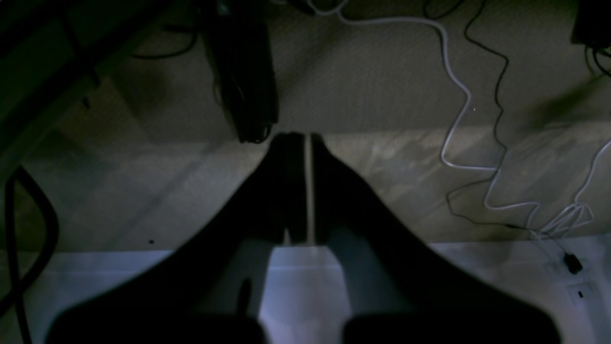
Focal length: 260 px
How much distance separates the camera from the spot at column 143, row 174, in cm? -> Roughly 83.8 centimeters.
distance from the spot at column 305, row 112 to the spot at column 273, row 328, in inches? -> Roughly 33.2 inches.
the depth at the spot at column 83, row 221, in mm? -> Roughly 1008 millimeters.
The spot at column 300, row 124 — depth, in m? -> Roughly 0.717 meters.
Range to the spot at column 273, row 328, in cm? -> Roughly 101.7 centimeters.
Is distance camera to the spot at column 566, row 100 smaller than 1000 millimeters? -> Yes.
